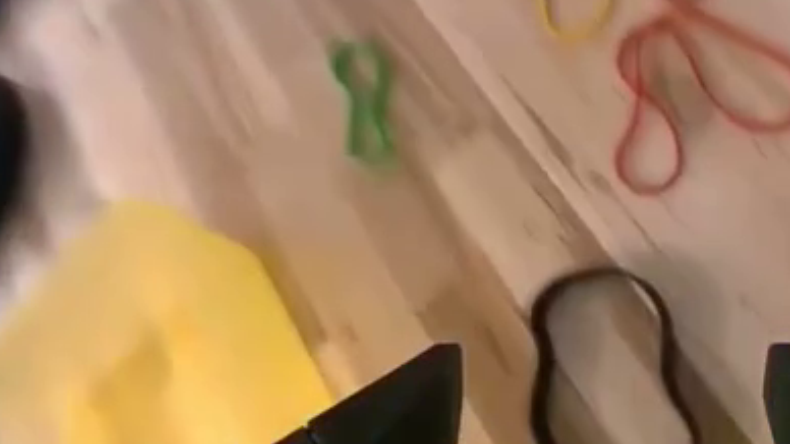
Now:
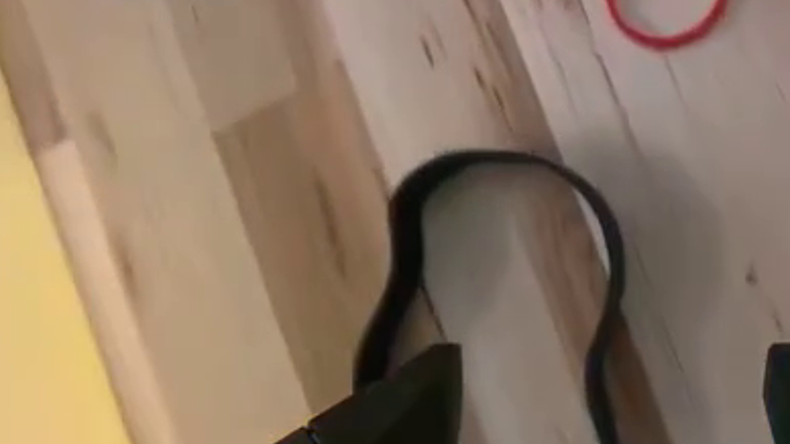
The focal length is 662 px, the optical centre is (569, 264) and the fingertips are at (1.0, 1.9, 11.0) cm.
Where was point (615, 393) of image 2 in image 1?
[686, 392]
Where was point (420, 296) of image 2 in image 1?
[556, 367]
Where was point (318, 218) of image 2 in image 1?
[489, 348]
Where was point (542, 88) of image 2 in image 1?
[599, 235]
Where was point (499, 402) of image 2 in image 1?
[620, 418]
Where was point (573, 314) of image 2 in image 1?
[647, 352]
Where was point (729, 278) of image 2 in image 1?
[730, 305]
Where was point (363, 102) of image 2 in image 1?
[500, 273]
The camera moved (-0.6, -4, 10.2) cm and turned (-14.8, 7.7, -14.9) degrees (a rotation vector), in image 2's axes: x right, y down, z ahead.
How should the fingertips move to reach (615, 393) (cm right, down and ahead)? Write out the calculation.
Match in image 1: (686, 392)
Lens distortion: small
Corrected for the turn = (686, 392) rotated by (14.8, -7.7, 14.9) degrees = (581, 234)
Parallax in y = 234 - 393 = -159 px
Pixels from centre = 234 - 264 = -30 px
Depth = (focal length · move down - pixels from centre · move ahead) / parallax = (662 · (-4) - (-30) · 10.2) / (-159) = (-2648 - (-306)) / (-159) = -2342 / (-159) = 14.7 cm
Right of the camera = (x - centre x) · depth / focal length = (615 - 569) · 14.7 / 662 = 1.0 cm
Down from the camera = (y - centre y) · depth / focal length = (393 - 264) · 14.7 / 662 = 2.9 cm
Offset = (right, down, depth) - fingertips = (1.0, 2.9, 14.7) - (1.0, 1.9, 11.0) = (0.0, 1.0, 3.7) cm
Between the fingers? no
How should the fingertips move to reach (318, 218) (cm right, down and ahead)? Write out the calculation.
Match in image 1: (489, 348)
Lens distortion: small
Corrected for the turn = (489, 348) rotated by (14.8, -7.7, 14.9) degrees = (399, 141)
Parallax in x = 399 - 318 = 81 px
Pixels from centre = 399 - 569 = -170 px
Depth = (focal length · move right - pixels from centre · move ahead) / parallax = (662 · (-0.6) - (-170) · 10.2) / 81 = (-397.2 - (-1734)) / 81 = 1336.8 / 81 = 16.5 cm
Right of the camera = (x - centre x) · depth / focal length = (318 - 569) · 16.5 / 662 = -6.3 cm
Down from the camera = (y - centre y) · depth / focal length = (218 - 264) · 16.5 / 662 = -1.1 cm
Offset = (right, down, depth) - fingertips = (-6.3, -1.1, 16.5) - (1.0, 1.9, 11.0) = (-7.3, -3.0, 5.5) cm
Between the fingers? no
